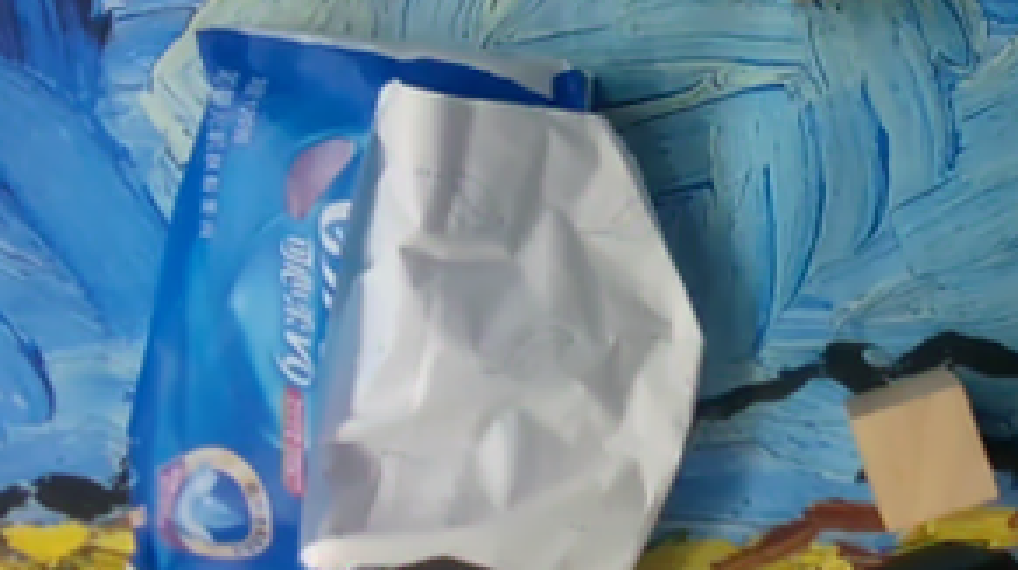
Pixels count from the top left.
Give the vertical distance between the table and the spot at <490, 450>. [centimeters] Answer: It's 3.9 cm up.
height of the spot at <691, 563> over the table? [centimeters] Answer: Its height is 0.0 cm.
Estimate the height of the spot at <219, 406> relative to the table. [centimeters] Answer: It's 4.4 cm up.
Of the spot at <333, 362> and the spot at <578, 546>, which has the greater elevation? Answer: It's the spot at <333, 362>.
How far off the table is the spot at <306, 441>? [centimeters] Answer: Its height is 4.8 cm.
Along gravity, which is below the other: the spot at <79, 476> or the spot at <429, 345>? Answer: The spot at <79, 476> is lower.
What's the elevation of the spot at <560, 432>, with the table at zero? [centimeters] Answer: Its height is 3.4 cm.
